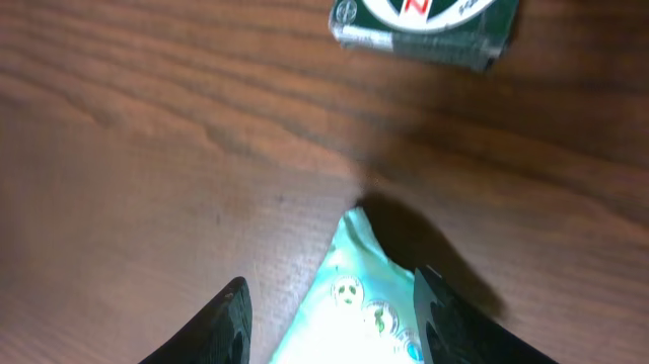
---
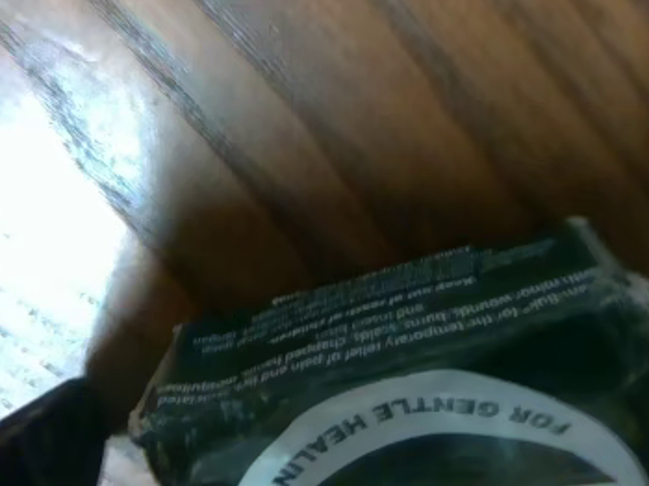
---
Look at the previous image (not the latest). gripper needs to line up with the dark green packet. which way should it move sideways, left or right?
Right.
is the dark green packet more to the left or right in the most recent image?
Right.
